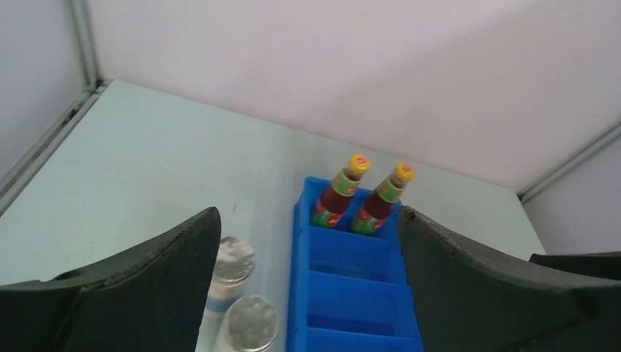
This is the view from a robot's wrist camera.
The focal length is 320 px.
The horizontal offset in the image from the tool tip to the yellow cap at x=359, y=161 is 73 millimetres to the right.
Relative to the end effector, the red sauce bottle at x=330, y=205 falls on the right.
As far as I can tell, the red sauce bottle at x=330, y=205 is 529 millimetres from the camera.
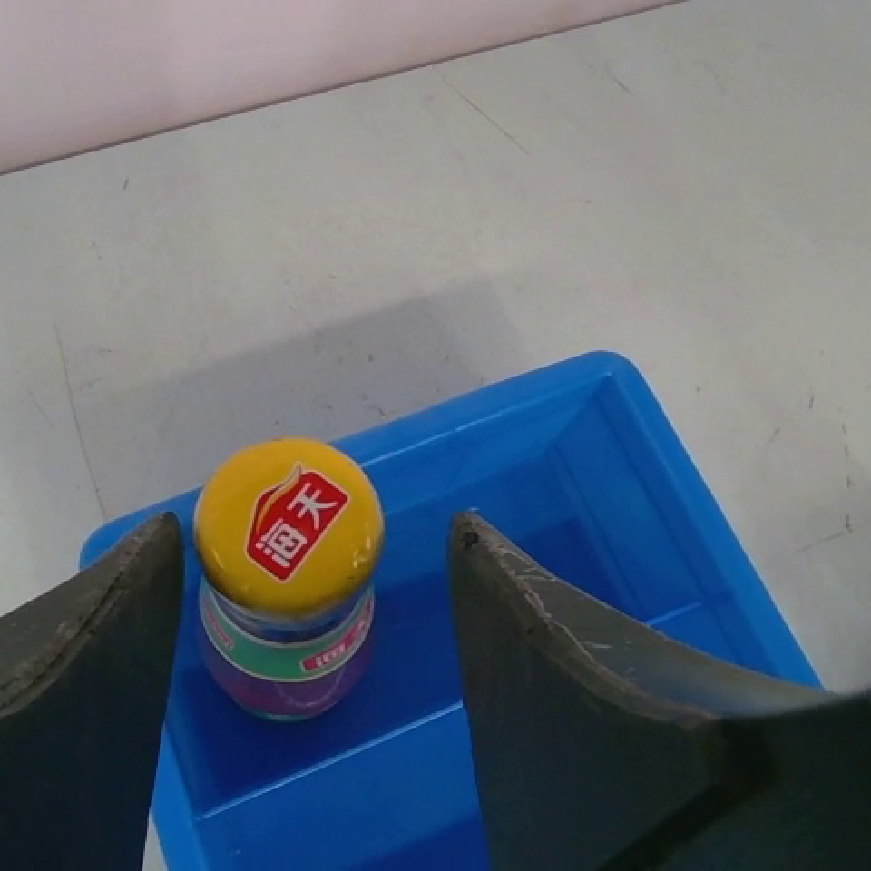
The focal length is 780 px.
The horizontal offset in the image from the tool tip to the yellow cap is 4 millimetres to the left.
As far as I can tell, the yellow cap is 133 millimetres from the camera.
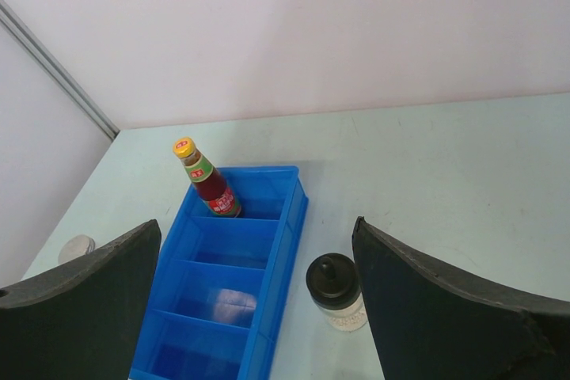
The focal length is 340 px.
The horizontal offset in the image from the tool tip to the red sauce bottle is 68 millimetres to the left.
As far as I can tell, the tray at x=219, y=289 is 555 millimetres from the camera.
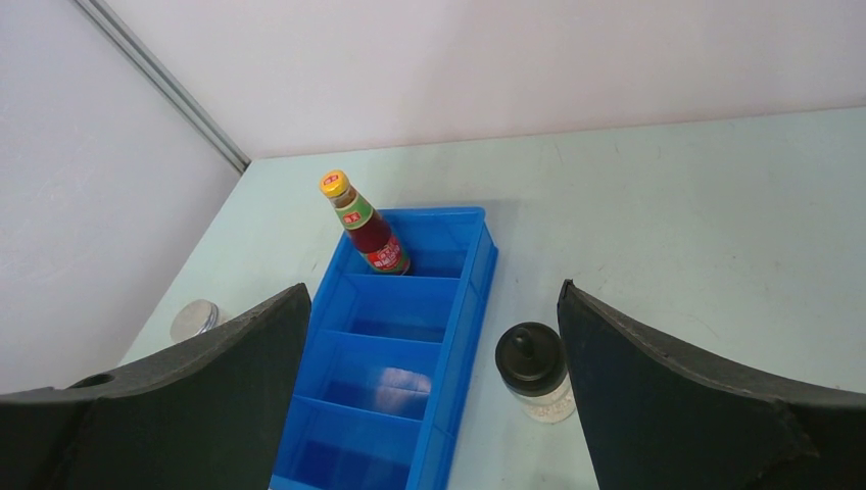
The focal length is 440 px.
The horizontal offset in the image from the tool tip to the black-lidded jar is 84 millimetres to the right.
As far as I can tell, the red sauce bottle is 539 millimetres from the camera.
